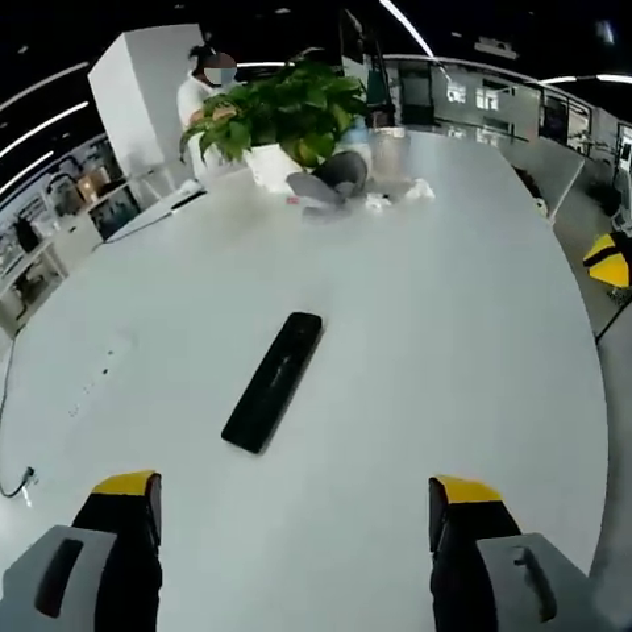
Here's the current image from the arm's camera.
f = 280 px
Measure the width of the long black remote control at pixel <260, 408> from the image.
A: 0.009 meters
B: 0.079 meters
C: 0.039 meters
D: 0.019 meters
C
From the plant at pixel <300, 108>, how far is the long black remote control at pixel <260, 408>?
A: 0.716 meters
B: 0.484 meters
B
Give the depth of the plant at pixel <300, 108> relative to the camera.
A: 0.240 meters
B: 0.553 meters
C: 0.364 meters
C
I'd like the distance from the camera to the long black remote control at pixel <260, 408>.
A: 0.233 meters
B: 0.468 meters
A
